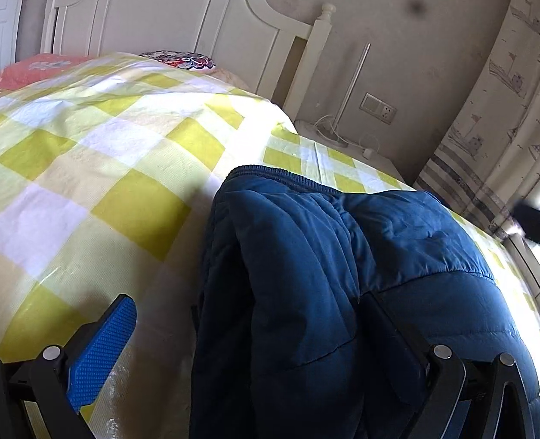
In this image, the depth of the dark blue padded jacket located at <353, 304> is roughly 10.8 cm.
Seen from the camera, of the surface at <261, 58> and the surface at <352, 299> the further one is the surface at <261, 58>.
Of the surface at <44, 152> and the surface at <240, 5>, the one in front from the camera's view is the surface at <44, 152>.
The estimated distance from the dark blue padded jacket located at <353, 304> to the surface at <83, 342> is 10.6 cm.
The depth of the surface at <83, 342> is 6.4 cm.
